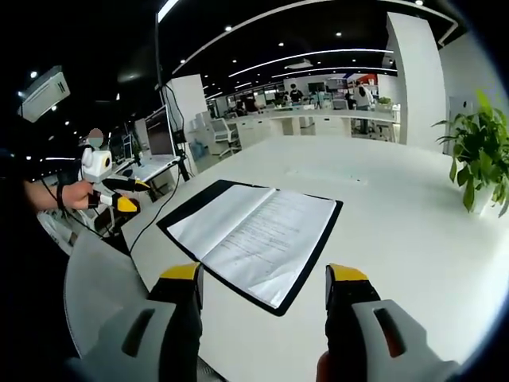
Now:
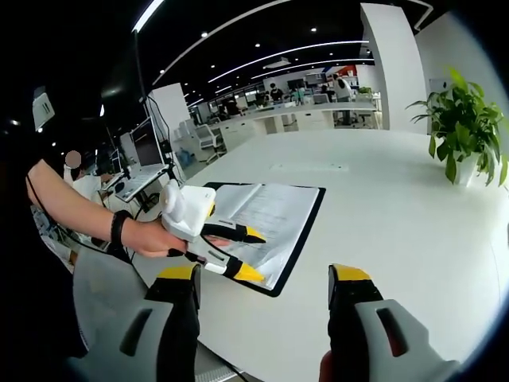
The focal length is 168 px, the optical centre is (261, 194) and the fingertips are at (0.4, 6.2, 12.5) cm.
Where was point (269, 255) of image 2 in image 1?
[277, 270]
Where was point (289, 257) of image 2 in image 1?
[299, 274]
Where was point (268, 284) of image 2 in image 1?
[273, 302]
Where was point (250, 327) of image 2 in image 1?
[250, 343]
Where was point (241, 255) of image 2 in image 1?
[247, 266]
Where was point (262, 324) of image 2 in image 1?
[263, 341]
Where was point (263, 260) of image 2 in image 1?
[271, 275]
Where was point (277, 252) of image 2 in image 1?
[287, 268]
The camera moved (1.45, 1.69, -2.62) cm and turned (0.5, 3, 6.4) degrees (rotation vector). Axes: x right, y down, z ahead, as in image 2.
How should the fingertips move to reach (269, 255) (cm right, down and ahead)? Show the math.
In image 1: (277, 270)
Lens distortion: too large to triangulate
Depth ≈ 28.8 cm
Right of the camera ≈ 1.4 cm
Down from the camera ≈ 11.0 cm
From the fingertips = (right, down, depth) − fingertips = (1.4, 11.0, 28.8) − (0.4, 6.2, 12.5) = (1.0, 4.8, 16.3) cm
Would the fingertips close on that exact spot? no
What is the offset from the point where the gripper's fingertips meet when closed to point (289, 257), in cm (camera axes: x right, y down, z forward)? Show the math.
In image 1: (299, 274)
Lens distortion: too large to triangulate
Depth ≈ 28.2 cm
Right of the camera ≈ 5.0 cm
Down from the camera ≈ 11.2 cm
From the fingertips = (right, down, depth) − fingertips = (5.0, 11.2, 28.2) − (0.4, 6.2, 12.5) = (4.6, 5.0, 15.7) cm
Would the fingertips close on that exact spot? no
